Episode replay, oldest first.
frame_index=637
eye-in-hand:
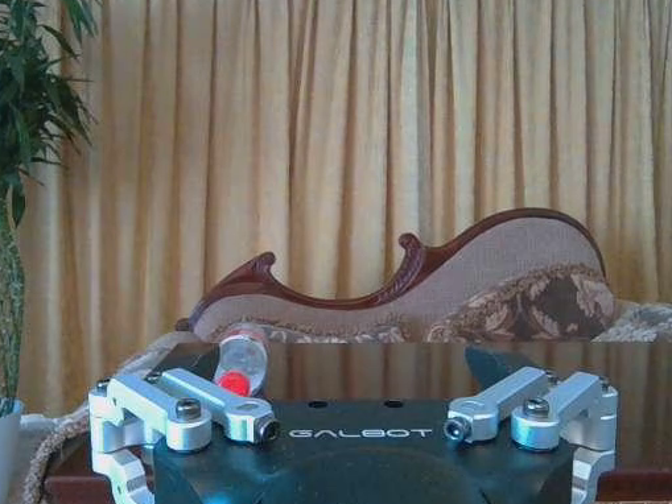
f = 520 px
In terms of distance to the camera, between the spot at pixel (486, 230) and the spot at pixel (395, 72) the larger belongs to the spot at pixel (395, 72).
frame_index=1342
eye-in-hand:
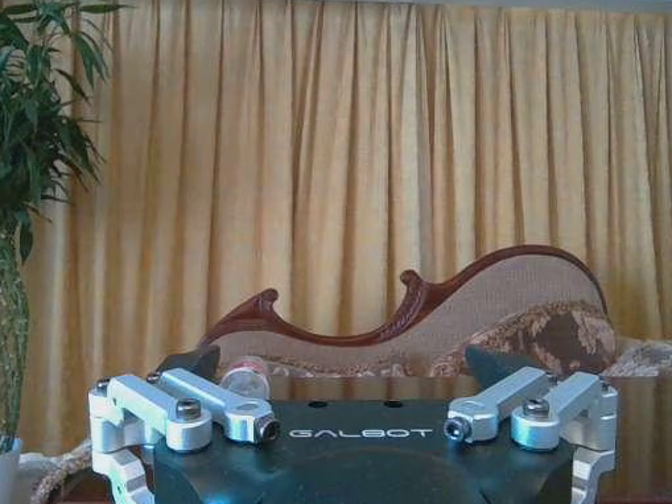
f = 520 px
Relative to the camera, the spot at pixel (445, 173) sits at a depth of 269 centimetres.
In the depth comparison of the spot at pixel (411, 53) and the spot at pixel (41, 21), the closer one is the spot at pixel (41, 21).
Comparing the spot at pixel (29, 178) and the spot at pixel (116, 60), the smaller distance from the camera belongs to the spot at pixel (29, 178).
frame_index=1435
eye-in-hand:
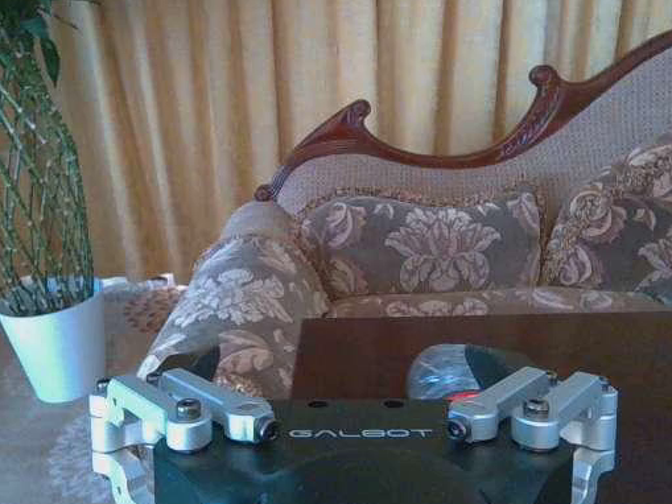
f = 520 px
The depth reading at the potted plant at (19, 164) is 147 centimetres.
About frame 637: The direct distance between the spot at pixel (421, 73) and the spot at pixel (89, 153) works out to 166 centimetres.
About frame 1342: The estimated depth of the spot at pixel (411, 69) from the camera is 263 centimetres.
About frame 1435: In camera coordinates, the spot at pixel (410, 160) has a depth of 165 centimetres.
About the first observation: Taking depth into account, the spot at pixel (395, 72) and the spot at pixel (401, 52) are 10 centimetres apart.
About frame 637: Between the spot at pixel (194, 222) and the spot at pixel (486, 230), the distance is 134 centimetres.
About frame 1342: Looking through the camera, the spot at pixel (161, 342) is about 252 centimetres away.
